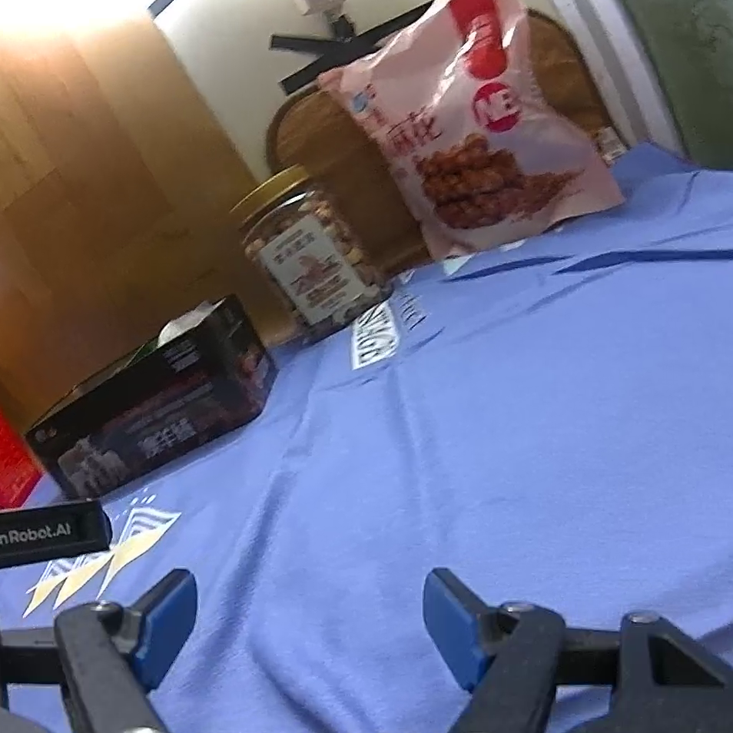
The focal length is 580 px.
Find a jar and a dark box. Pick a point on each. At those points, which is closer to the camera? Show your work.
Jar: at (294, 233), depth: about 49.9 cm
Dark box: at (167, 399), depth: about 43.9 cm
Comparison: 43.9 < 49.9
Closer: dark box
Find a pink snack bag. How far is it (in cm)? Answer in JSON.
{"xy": [486, 164], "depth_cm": 42.0}
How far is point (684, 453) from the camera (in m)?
0.182
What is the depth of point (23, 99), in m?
0.502
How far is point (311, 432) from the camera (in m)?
0.346
